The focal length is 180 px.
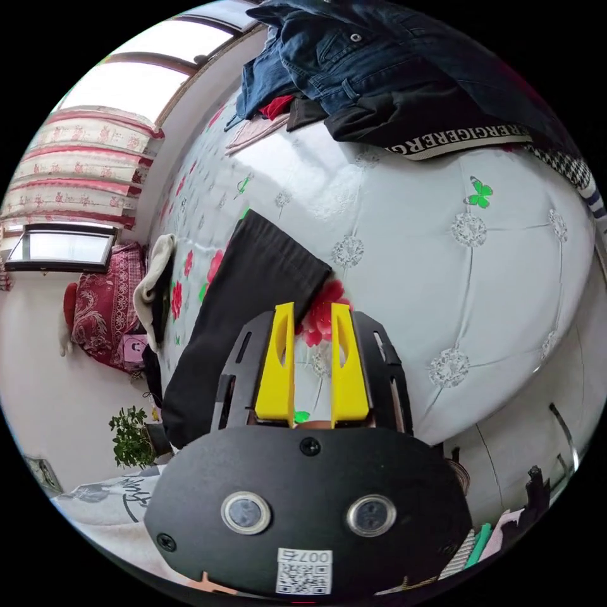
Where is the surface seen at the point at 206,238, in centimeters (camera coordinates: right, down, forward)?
(-20.3, -15.1, 31.7)

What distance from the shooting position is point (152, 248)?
3.040 ft

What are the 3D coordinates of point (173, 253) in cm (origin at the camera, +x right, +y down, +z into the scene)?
(-45.2, -19.7, 49.5)

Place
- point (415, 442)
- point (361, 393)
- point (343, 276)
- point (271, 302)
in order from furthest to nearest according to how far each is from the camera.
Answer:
point (271, 302) > point (343, 276) > point (361, 393) > point (415, 442)

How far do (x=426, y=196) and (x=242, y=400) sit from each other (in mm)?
175

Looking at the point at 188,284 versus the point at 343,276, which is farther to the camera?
the point at 188,284

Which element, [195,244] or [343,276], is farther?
[195,244]

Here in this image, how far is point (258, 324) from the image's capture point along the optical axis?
9.8cm

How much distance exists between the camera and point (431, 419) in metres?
0.094

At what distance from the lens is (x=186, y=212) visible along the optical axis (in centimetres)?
45.0

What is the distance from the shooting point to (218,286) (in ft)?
0.843

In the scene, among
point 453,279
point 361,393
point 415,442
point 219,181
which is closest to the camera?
point 415,442

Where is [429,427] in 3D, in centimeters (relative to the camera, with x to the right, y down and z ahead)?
(9.2, 8.5, 9.4)

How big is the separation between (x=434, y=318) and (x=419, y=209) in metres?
0.082

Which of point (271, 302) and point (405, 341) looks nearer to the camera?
point (405, 341)

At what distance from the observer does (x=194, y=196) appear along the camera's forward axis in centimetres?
42.1

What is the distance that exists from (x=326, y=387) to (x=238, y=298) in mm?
160

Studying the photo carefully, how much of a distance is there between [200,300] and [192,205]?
0.336 metres

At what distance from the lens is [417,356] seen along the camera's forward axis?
0.106 m

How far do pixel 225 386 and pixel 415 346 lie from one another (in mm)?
119

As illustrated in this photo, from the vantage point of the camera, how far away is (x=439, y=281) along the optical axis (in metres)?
0.099

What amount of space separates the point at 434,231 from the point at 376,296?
6.6 centimetres

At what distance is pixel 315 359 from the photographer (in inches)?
6.10
